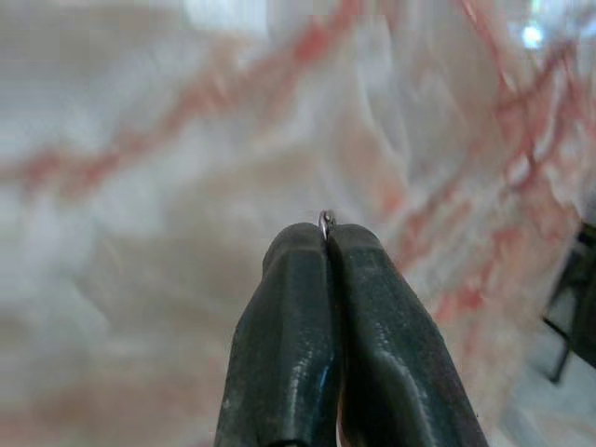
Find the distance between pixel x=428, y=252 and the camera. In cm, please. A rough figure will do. 31 centimeters.
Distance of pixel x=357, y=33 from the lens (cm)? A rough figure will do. 18 centimeters.
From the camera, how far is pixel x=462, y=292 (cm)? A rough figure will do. 38 centimeters.
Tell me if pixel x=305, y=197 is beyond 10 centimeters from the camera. Yes.
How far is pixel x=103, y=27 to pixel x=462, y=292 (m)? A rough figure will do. 0.37 meters.
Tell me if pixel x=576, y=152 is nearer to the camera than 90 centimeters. Yes.
